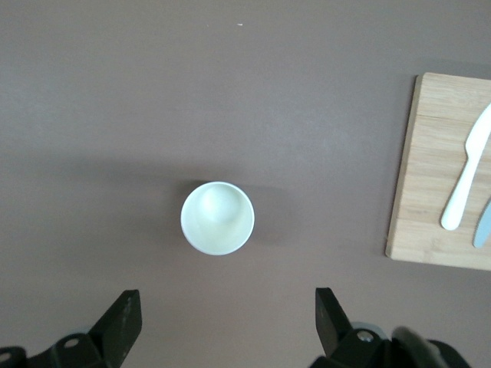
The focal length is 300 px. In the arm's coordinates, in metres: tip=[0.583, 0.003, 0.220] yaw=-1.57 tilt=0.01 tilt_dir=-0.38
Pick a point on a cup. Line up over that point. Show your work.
Cup: pixel (217, 214)
Spot straight below the gripper: (236, 218)
Error right in the image: about -0.023 m
Error up in the image: about 0.003 m
Image right, in the arm's axes = (cos(yaw), sin(yaw)) = (cos(-1.57), sin(-1.57)) = (0.001, -1.000)
Image up, in the arm's axes = (-sin(yaw), cos(yaw)) = (1.000, 0.001)
Move = error right * image right + error up * image up = -0.023 * (0.001, -1.000) + 0.003 * (1.000, 0.001) = (0.003, 0.023) m
New position = tip + move = (0.583, 0.003) + (0.003, 0.023) = (0.586, 0.026) m
Distance to move = sqrt(0.003^2 + 0.023^2) = 0.023 m
Lined up already (within 0.02 m)? 0.023 >= 0.02, so no
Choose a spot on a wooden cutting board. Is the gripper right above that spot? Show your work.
Wooden cutting board: pixel (449, 103)
Spot straight below the gripper: (236, 218)
Error right in the image: about 0.262 m
Error up in the image: about 0.136 m
Image right, in the arm's axes = (cos(yaw), sin(yaw)) = (cos(-1.57), sin(-1.57)) = (0.001, -1.000)
Image up, in the arm's axes = (-sin(yaw), cos(yaw)) = (1.000, 0.001)
Move = error right * image right + error up * image up = 0.262 * (0.001, -1.000) + 0.136 * (1.000, 0.001) = (0.136, -0.262) m
New position = tip + move = (0.583, 0.003) + (0.136, -0.262) = (0.719, -0.259) m
Distance to move = sqrt(0.136^2 + (-0.262)^2) = 0.295 m
Lined up (within 0.02 m)? 0.295 >= 0.02, so no
